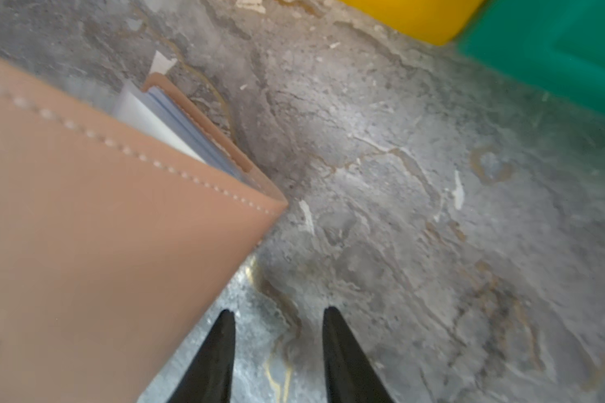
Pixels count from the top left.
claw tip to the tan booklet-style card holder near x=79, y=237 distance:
7.1 centimeters
